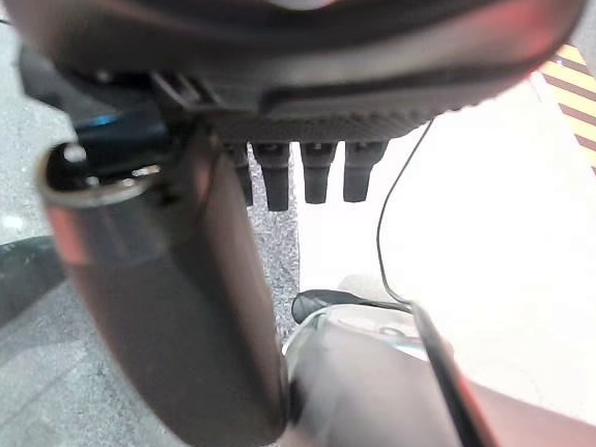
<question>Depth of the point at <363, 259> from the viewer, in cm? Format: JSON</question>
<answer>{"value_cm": 56.3}</answer>
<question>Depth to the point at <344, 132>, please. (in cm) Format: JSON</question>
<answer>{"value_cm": 7.0}</answer>
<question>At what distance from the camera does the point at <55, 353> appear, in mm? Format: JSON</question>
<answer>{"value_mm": 555}</answer>
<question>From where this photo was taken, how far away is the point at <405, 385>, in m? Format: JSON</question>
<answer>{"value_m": 0.098}</answer>
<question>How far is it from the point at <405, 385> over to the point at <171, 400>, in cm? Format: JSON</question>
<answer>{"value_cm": 7.1}</answer>
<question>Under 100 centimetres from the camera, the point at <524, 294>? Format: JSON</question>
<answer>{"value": true}</answer>
